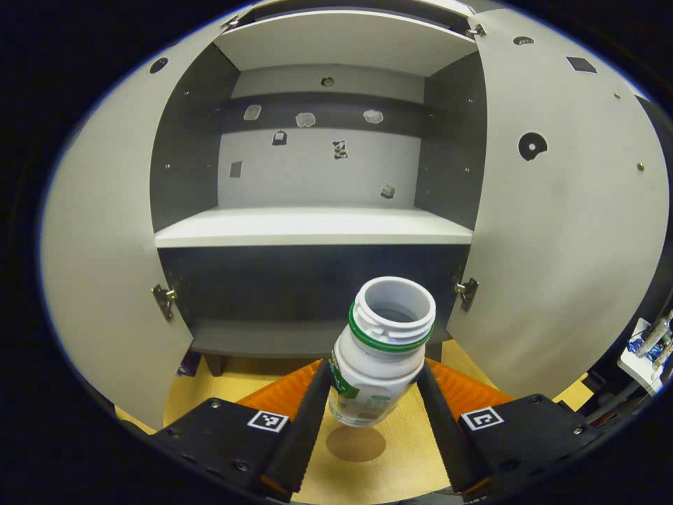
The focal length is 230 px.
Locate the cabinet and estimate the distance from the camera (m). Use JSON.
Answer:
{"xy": [312, 227], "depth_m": 0.274}

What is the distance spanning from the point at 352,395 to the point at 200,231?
26.6 cm

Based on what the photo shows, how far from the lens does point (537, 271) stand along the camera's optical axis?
0.172 metres

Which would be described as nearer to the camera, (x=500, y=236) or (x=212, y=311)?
(x=500, y=236)

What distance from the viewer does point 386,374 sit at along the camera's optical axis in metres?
0.092

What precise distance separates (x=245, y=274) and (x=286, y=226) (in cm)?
26.3

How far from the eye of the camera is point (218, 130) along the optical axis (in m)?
0.393

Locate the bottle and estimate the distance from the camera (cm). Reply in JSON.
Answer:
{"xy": [379, 365], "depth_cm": 9.2}

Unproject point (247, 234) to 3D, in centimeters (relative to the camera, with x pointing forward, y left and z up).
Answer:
(24.2, 10.3, 2.3)

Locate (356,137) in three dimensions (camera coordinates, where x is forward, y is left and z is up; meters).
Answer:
(0.466, -0.036, 0.308)

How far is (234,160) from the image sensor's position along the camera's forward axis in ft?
1.484

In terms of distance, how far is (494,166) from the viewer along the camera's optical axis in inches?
9.19

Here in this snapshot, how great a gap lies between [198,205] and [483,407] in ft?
1.631

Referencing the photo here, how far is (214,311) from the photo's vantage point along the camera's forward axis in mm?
356

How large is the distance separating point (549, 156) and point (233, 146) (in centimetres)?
59.0

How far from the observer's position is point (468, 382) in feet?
0.282

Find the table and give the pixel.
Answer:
[375, 469]

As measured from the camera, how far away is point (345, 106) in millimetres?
433

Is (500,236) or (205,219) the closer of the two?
(500,236)

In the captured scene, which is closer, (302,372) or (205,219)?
(302,372)
